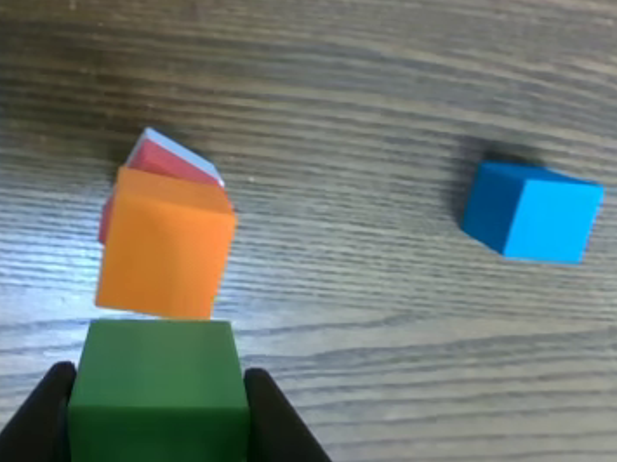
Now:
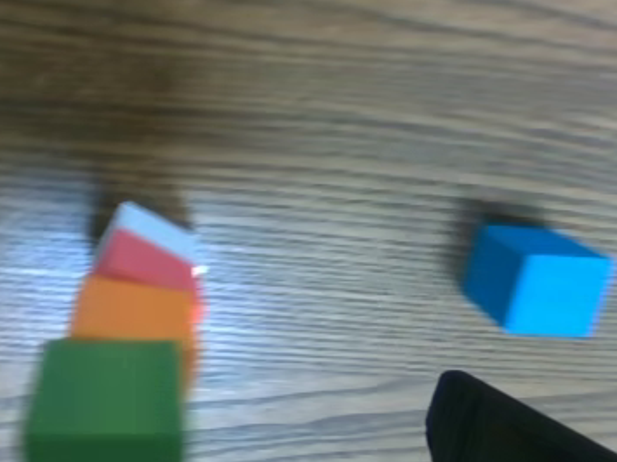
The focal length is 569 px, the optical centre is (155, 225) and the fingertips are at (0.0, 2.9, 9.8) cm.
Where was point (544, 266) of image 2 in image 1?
[541, 192]
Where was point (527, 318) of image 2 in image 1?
[524, 241]
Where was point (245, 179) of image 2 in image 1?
[261, 110]
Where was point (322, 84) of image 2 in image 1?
[337, 19]
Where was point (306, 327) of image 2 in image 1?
[315, 259]
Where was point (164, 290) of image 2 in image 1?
[201, 189]
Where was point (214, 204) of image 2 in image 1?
[231, 133]
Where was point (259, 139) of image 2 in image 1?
[276, 71]
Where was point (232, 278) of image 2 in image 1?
[245, 208]
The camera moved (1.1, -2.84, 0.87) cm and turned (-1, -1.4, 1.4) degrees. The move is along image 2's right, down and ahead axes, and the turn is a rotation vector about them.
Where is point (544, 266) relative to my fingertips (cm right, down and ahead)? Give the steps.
In image 1: (541, 192)
Lens distortion: small
With the camera's turn undone = (541, 192) rotated by (1, 1.4, -1.4) degrees = (561, 172)
Parallax in y = 172 − 266 = -94 px
Pixels from centre = 172 − 225 = -53 px
Depth = (focal length × move down − pixels from centre × move ahead) ÷ parallax = (569 × (-2.84) − (-53) × 0.87) ÷ (-94) = (-1615.96 − (-46.11)) ÷ (-94) = -1569.85 ÷ (-94) = 16.7 cm
Right of the camera = (x − centre x) × depth ÷ focal length = (544 − 155) × 16.7 ÷ 569 = 11.4 cm
Down from the camera = (y − centre y) × depth ÷ focal length = (266 − 225) × 16.7 ÷ 569 = 1.2 cm
From the fingertips = (right, down, depth) − fingertips = (11.4, 1.2, 16.7) − (0.0, 2.9, 9.8) = (11.4, -1.7, 6.9) cm
Between the fingers? no
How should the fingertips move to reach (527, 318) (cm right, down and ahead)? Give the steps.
In image 1: (524, 241)
Lens distortion: small
With the camera's turn undone = (524, 241) rotated by (1, 1.4, -1.4) degrees = (544, 222)
Parallax in y = 222 − 318 = -96 px
Pixels from centre = 222 − 225 = -3 px
Depth = (focal length × move down − pixels from centre × move ahead) ÷ parallax = (569 × (-2.84) − (-3) × 0.87) ÷ (-96) = (-1615.96 − (-2.61)) ÷ (-96) = -1613.35 ÷ (-96) = 16.8 cm
Right of the camera ≈ 11.1 cm
Down from the camera ≈ 2.8 cm
From the fingertips = (right, down, depth) − fingertips = (11.1, 2.8, 16.8) − (0.0, 2.9, 9.8) = (11.1, -0.1, 7.0) cm
Between the fingers? no
